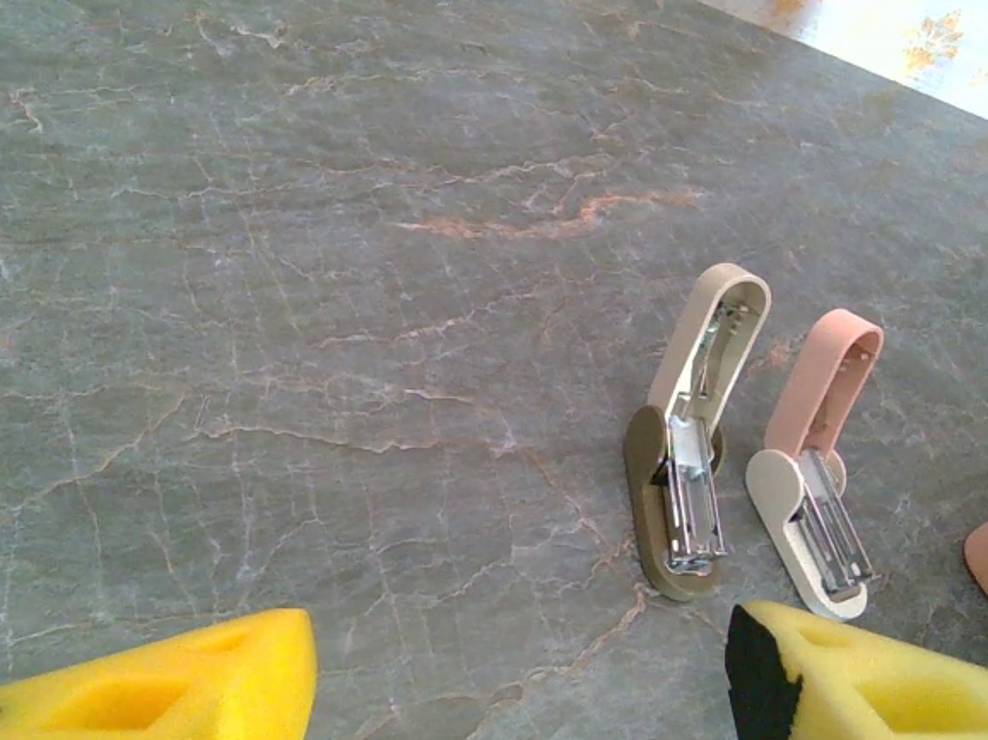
Along the camera's viewing axis, the tiny pink-and-white hinged stapler seen at column 795, row 479 is 24.5 cm out.
To bring the tool in line with the tiny pink-and-white hinged stapler seen at column 795, row 479, nudge it right.
